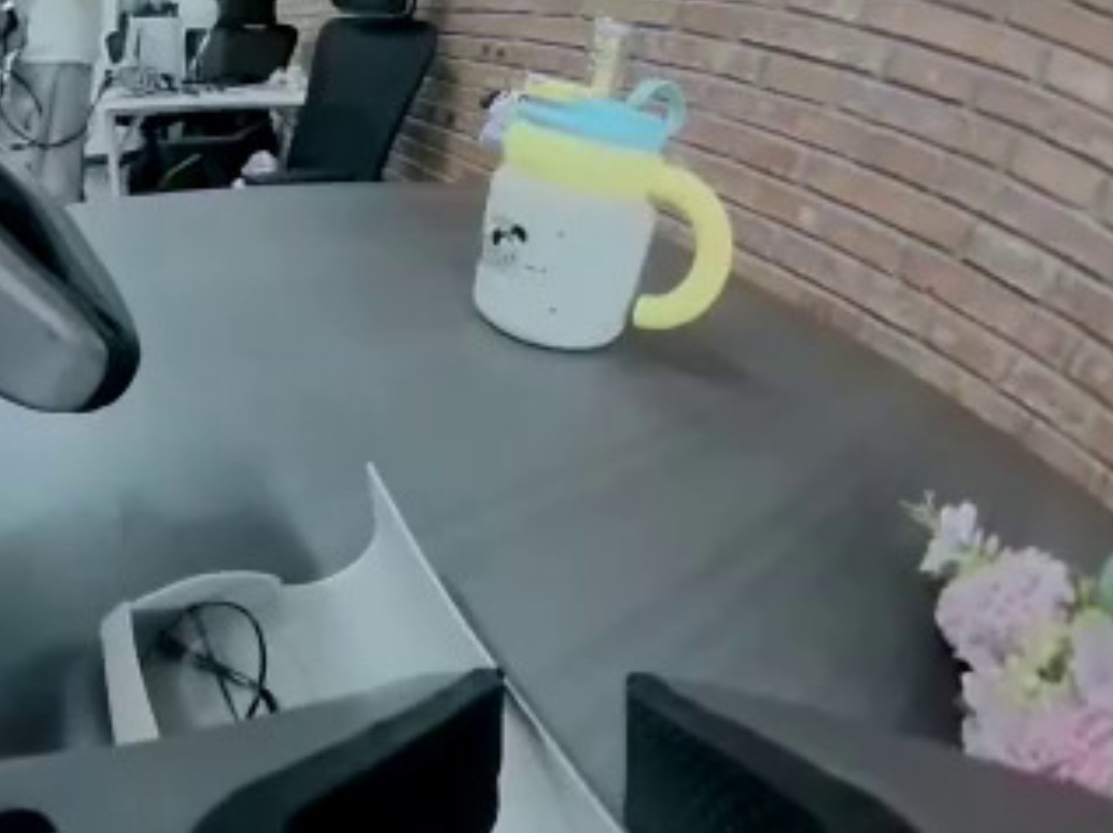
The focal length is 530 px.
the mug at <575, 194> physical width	150 mm.
